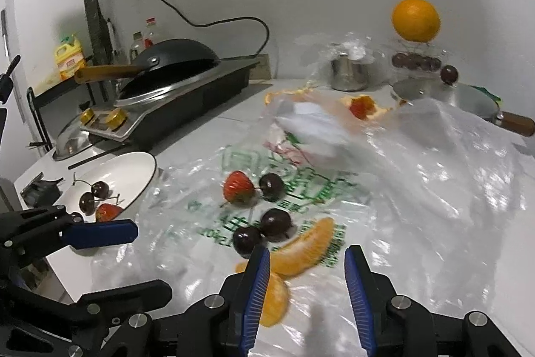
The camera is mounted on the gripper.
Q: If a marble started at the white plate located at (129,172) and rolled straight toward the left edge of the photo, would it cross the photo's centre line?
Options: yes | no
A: no
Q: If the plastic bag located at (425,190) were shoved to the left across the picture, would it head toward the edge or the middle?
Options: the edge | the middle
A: the middle
